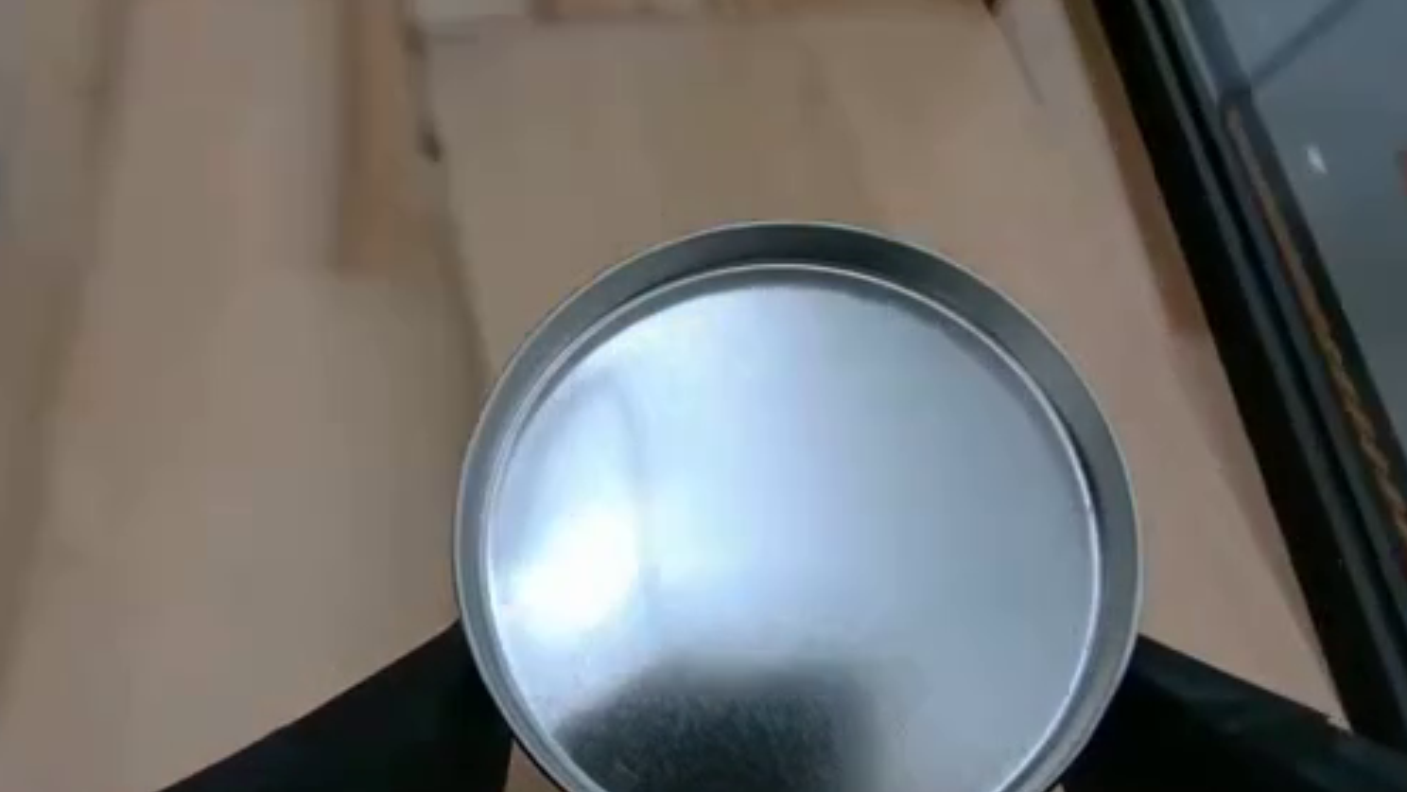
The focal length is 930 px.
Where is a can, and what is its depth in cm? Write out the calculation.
Pixel: (798, 549)
Opposite edges: (455, 554), (1138, 554)
Size in pixels = 1138 − 455 = 683 px
True size ≈ 6.6 cm
Depth = focal length × true size ÷ size in pixels = 930 × 6.6 ÷ 683 = 9.0 cm
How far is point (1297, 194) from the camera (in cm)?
161.4
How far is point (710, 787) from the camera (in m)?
0.082
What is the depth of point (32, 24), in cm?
31.7
